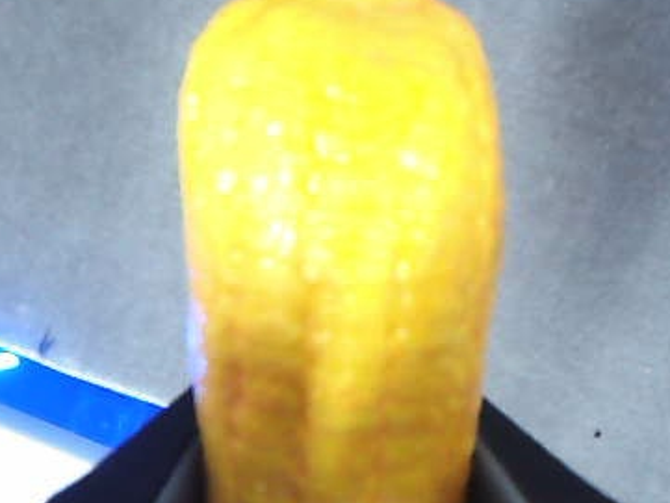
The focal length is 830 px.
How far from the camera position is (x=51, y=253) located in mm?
318

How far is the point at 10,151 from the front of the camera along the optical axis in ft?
1.038

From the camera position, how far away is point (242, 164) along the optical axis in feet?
0.345

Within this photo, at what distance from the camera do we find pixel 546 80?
0.308 metres

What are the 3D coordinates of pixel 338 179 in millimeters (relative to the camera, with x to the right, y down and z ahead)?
(0, -9, 104)

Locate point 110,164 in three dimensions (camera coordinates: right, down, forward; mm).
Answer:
(-85, -33, 315)

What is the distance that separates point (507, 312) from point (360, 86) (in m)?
0.220

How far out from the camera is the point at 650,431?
312mm

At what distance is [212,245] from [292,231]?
1.2 cm

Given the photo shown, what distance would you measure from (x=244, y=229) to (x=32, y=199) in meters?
0.235

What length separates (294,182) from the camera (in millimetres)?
104

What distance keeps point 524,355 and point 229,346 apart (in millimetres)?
219

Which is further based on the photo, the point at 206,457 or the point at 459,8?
the point at 459,8

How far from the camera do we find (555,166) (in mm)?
309

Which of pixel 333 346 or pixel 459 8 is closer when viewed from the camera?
pixel 333 346

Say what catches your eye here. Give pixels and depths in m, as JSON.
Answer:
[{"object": "yellow corn", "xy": [336, 333], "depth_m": 0.108}]

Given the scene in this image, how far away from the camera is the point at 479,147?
0.110 m

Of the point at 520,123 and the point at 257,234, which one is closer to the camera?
the point at 257,234
